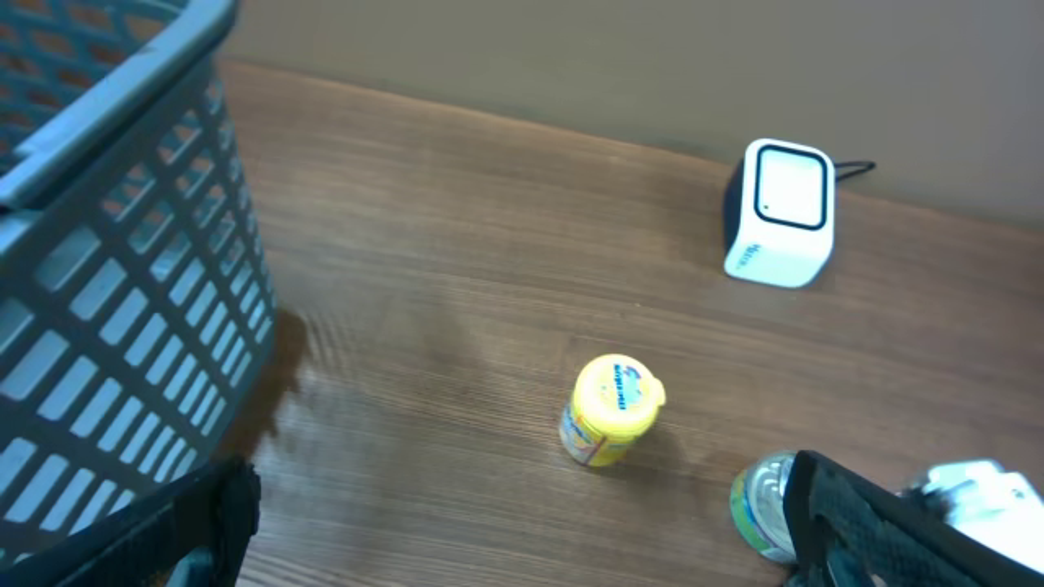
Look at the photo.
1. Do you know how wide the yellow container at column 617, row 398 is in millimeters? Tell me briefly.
Maybe 52 mm.
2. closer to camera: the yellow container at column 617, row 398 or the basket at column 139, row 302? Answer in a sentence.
The nearer one is the basket.
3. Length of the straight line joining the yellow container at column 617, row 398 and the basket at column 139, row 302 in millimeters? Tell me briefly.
Around 268 mm, point to point.
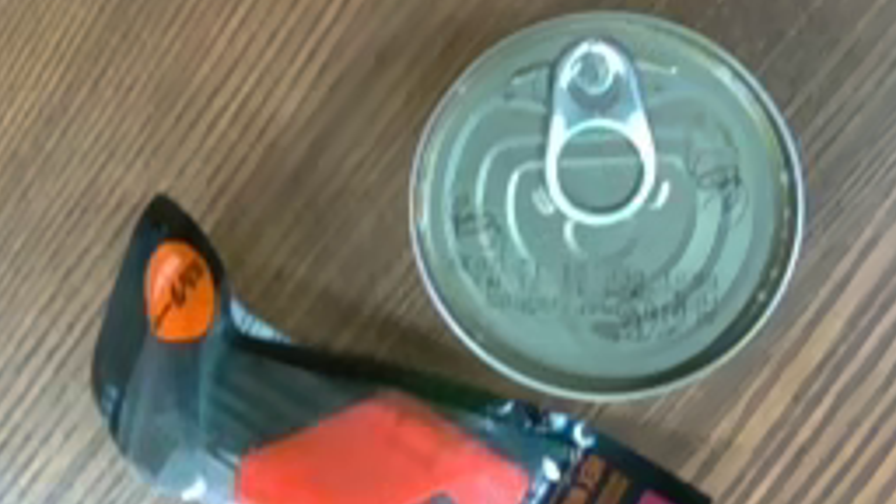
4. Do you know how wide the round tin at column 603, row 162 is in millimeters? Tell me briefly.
Maybe 77 mm.
